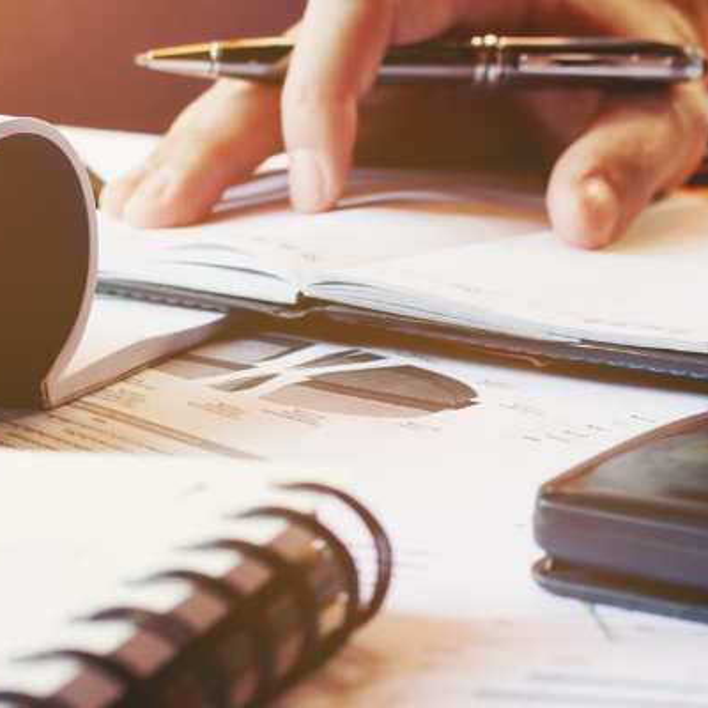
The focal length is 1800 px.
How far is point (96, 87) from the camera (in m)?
0.66
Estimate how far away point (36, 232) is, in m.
0.27
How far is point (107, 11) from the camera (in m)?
0.65
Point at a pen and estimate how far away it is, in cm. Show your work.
Position in the image: (461, 62)
Opposite edges: (135, 57), (705, 62)
Size in pixels = sqrt((705 - 135)^2 + (62 - 57)^2) = 570 px
Physical size ≈ 13.8 cm
Distance = focal length * physical size / size in pixels = 1800 * 13.8 / 570 = 43.6 cm
